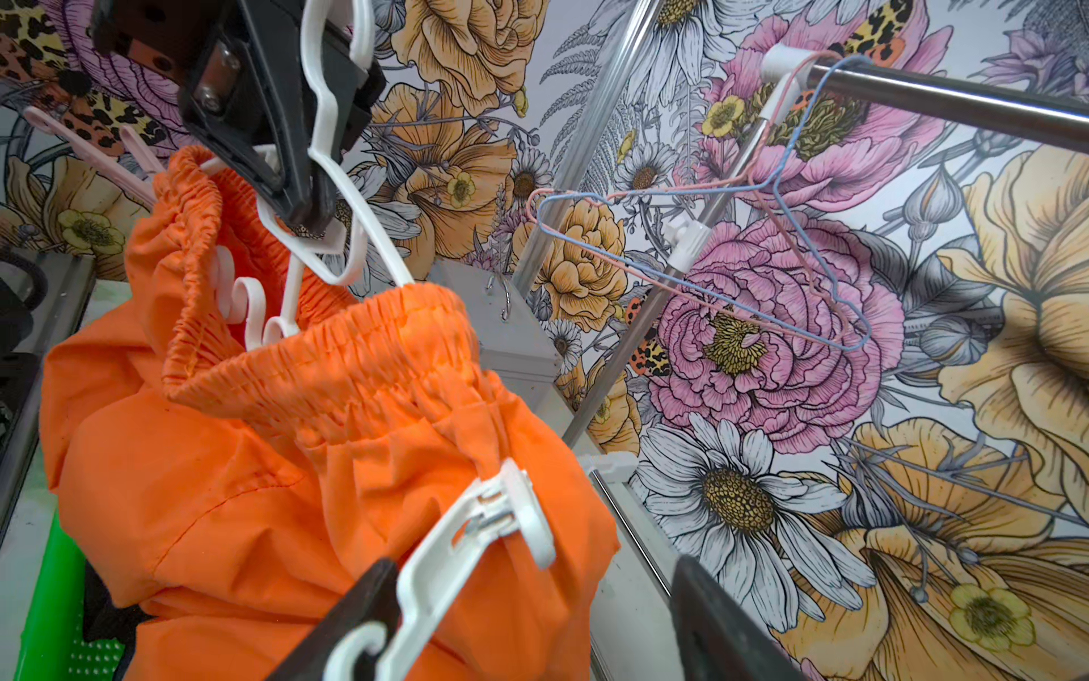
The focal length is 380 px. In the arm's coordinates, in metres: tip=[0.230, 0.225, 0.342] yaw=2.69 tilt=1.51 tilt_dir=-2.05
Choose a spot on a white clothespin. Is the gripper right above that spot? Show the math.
White clothespin: pixel (471, 530)
Going straight down, the gripper lands at: (537, 573)
Gap right in the image ≈ -0.016 m
Gap up in the image ≈ 0.011 m
Image right, in the arm's axes = (cos(yaw), sin(yaw)) = (cos(2.69), sin(2.69)) = (-0.900, 0.436)
Image up, in the arm's axes = (-sin(yaw), cos(yaw)) = (-0.436, -0.900)
Move = gap right × image right + gap up × image up = -0.016 × (-0.900, 0.436) + 0.011 × (-0.436, -0.900) = (0.010, -0.017) m
Goal = tip + move = (0.230, 0.225) + (0.010, -0.017) = (0.240, 0.208) m
Distance to move = √(0.010² + (-0.017)²) = 0.01972 m
Lined up (within 0.02 m)? 0.01972 < 0.02, so yes
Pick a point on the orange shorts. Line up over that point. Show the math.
Orange shorts: pixel (264, 470)
Going straight down, the gripper lands at: (537, 573)
Gap right in the image ≈ -0.106 m
Gap up in the image ≈ 0.090 m
Image right, in the arm's axes = (cos(yaw), sin(yaw)) = (cos(2.69), sin(2.69)) = (-0.900, 0.436)
Image up, in the arm's axes = (-sin(yaw), cos(yaw)) = (-0.436, -0.900)
Move = gap right × image right + gap up × image up = -0.106 × (-0.900, 0.436) + 0.090 × (-0.436, -0.900) = (0.056, -0.127) m
Goal = tip + move = (0.230, 0.225) + (0.056, -0.127) = (0.286, 0.098) m
Distance to move = √(0.056² + (-0.127)²) = 0.139 m
Lined up before moving (within 0.02 m)? 0.139 ≥ 0.02, so no
